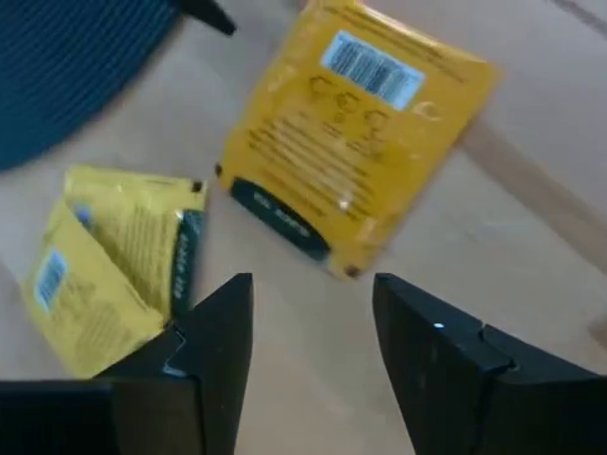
Find the distance between point <467, 263> and the camera. (in inches) Roughly is fine.
Answer: 5
Please identify which of point <191, 190> and point <363, 393> is nearest the camera.
Answer: point <363, 393>
Estimate depth: point <280, 370>. (in inches) Roughly is fine.
Answer: 6
the depth at point <106, 329> in inches? Roughly is fine.
Answer: 6
